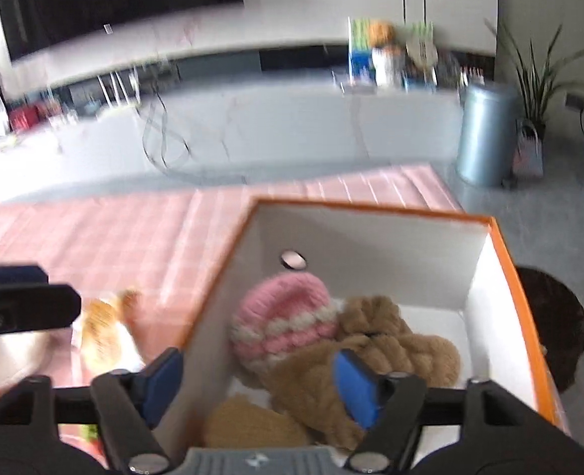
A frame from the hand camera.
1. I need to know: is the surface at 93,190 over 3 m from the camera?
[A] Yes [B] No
B
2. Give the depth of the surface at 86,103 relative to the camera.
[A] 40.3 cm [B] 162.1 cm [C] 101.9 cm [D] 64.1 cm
B
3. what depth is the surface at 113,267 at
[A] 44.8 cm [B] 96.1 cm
A
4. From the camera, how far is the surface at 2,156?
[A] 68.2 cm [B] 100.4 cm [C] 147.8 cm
C
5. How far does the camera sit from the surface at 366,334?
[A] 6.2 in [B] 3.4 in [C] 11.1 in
C
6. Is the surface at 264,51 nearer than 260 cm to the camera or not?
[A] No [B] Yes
B
